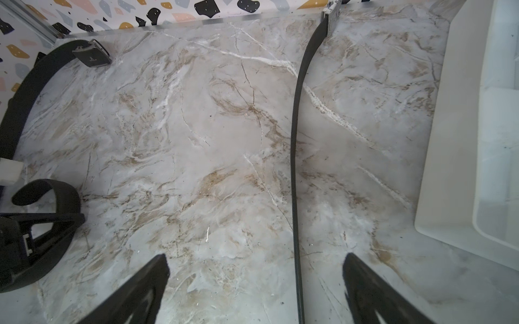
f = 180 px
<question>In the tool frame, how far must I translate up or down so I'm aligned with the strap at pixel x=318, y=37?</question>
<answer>Move 4.9 in up.</answer>
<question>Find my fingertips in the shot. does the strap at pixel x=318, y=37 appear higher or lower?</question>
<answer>In the shot, the strap at pixel x=318, y=37 appears higher than the fingertips.</answer>
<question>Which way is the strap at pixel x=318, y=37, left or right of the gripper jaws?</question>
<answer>Right, judging by the image.</answer>
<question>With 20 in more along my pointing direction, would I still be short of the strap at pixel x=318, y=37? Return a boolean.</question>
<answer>False</answer>
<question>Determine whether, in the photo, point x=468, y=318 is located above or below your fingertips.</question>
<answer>In the photo, point x=468, y=318 is below the fingertips.</answer>
